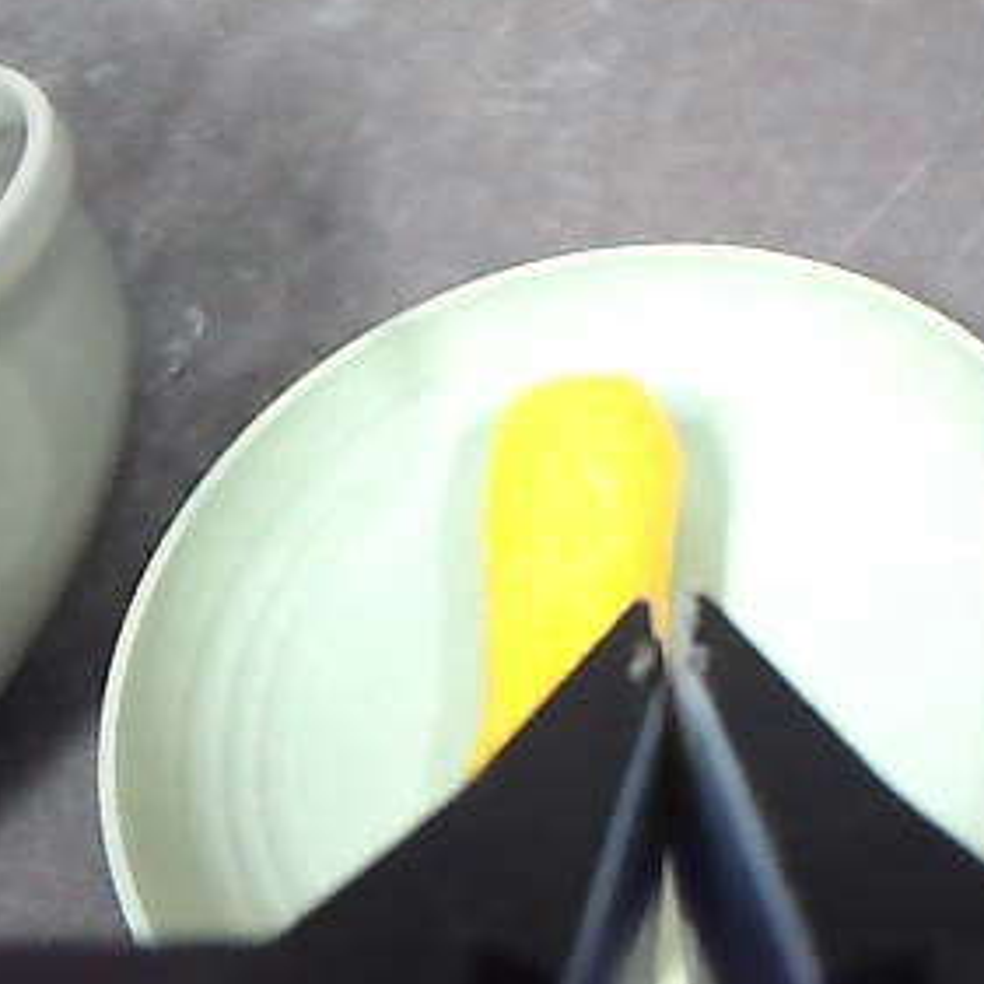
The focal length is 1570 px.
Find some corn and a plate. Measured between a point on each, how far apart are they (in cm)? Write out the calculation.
Corn: pixel (569, 516), depth: about 30.7 cm
Plate: pixel (926, 516), depth: about 33.5 cm
Difference in the image plane: about 7.4 cm
Depth difference = 33.5 - 30.7 = 2.8 cm
Total distance = sqrt(difference in the image plane^2 + depth difference^2) = sqrt(7.4^2 + 2.8^2) = 7.9 cm
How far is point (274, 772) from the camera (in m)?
0.32
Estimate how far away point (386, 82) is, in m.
0.47
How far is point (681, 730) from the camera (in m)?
0.11
